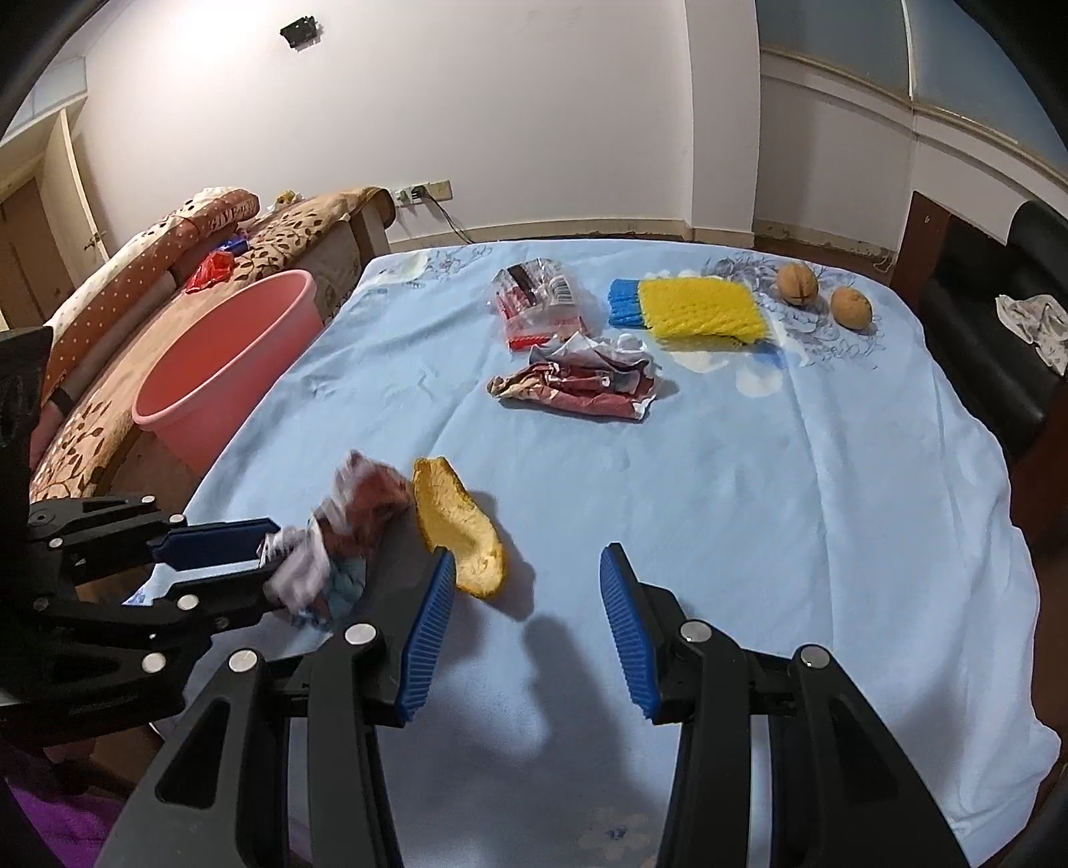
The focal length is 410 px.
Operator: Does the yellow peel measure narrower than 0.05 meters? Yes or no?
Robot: Yes.
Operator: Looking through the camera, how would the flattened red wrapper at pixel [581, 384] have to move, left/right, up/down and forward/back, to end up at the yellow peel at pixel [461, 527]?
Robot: Left: 0.054 meters; down: 0.066 meters; back: 0.040 meters.
